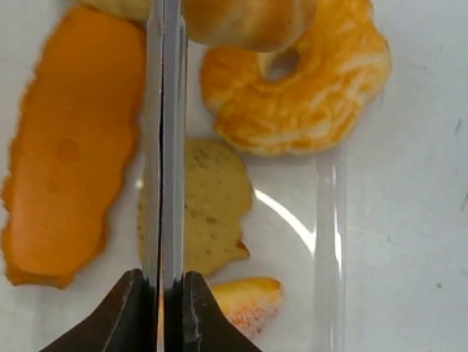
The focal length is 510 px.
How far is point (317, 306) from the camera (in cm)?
40.7
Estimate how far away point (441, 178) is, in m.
0.402
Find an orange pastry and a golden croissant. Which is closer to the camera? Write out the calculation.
Orange pastry: pixel (303, 113), depth ≈ 36.9 cm
Golden croissant: pixel (242, 1), depth ≈ 17.8 cm
Depths: 17.8 < 36.9
Closer: golden croissant
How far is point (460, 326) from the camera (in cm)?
39.2
